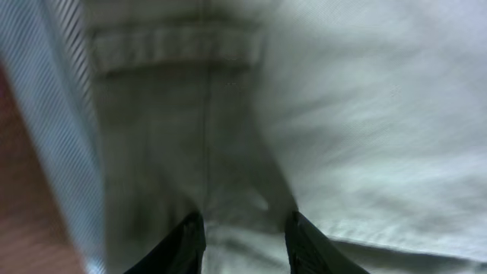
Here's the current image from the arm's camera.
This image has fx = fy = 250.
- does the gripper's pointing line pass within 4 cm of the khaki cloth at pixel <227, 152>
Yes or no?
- yes
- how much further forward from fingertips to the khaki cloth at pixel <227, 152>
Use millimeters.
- about 13 mm
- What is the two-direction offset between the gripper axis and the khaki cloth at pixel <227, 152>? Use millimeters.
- 6 mm to the left and 25 mm up
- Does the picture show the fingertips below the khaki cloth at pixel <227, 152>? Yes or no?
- yes
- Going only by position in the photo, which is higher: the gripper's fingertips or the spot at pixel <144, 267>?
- the gripper's fingertips
